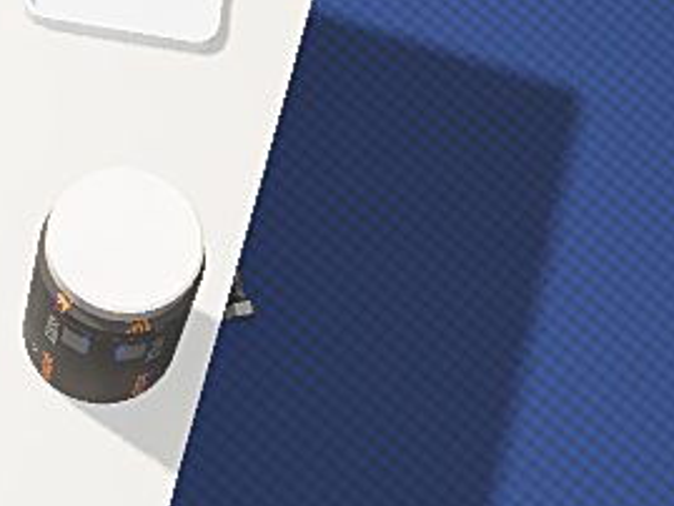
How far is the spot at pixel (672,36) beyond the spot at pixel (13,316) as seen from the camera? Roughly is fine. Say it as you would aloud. Fifty centimetres
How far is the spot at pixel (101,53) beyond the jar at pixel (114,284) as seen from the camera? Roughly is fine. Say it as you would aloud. Nineteen centimetres
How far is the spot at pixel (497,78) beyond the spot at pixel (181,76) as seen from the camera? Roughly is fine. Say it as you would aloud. Thirty-nine centimetres
